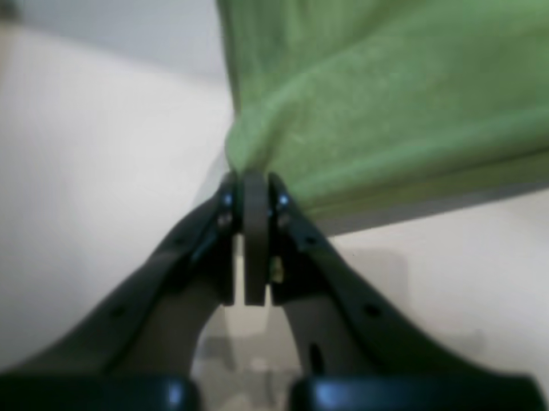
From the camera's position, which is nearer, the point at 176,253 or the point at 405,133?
the point at 176,253

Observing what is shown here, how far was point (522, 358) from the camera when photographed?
20.3 cm

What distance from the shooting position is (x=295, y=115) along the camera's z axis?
7.03 inches

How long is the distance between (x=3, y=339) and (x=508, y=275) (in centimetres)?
32.6

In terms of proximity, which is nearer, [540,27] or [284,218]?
[284,218]

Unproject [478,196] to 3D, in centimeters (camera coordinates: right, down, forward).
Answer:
(12.7, -0.5, 20.4)

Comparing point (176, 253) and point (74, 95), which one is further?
point (74, 95)

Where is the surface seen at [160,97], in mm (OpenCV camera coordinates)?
(-74, -70, 197)

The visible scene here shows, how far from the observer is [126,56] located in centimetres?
19.7

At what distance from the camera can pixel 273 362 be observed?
0.20 meters

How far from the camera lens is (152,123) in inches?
7.72

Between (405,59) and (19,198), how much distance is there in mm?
256

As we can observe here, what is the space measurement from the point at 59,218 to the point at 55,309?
59mm

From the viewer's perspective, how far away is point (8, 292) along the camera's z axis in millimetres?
187

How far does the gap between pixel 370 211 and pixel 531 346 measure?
0.434 feet

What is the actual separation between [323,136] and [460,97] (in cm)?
8.0

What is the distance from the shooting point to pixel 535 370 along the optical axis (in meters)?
0.20

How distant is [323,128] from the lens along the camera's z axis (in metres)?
0.18

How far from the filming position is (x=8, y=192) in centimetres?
18.9

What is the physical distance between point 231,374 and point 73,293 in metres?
0.11

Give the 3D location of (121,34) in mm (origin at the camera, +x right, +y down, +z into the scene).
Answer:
(-101, -113, 198)
